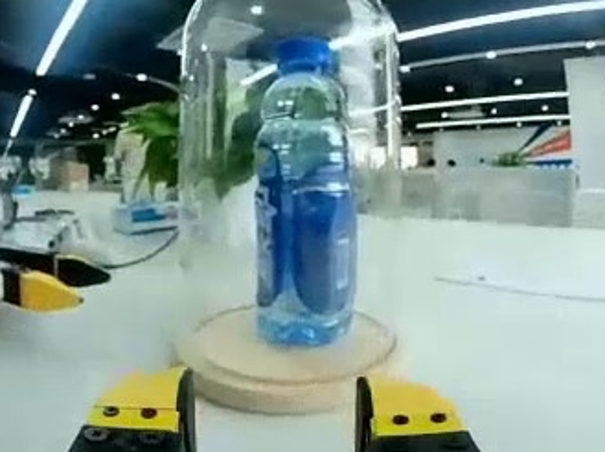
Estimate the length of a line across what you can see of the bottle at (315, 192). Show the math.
Actual size: about 6.4 cm
Edge pixels: (256, 192), (353, 192)
Apparent size = 353 - 256 = 97 px
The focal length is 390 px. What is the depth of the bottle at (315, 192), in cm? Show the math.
Distance = focal length * actual size / apparent size = 390 * 6.4 / 97 = 25.7 cm
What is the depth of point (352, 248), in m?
0.260
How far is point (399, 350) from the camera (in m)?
0.234
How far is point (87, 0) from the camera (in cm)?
322.8
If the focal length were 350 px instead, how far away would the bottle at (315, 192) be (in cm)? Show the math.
Distance = focal length * actual size / apparent size = 350 * 6.4 / 97 = 23.1 cm
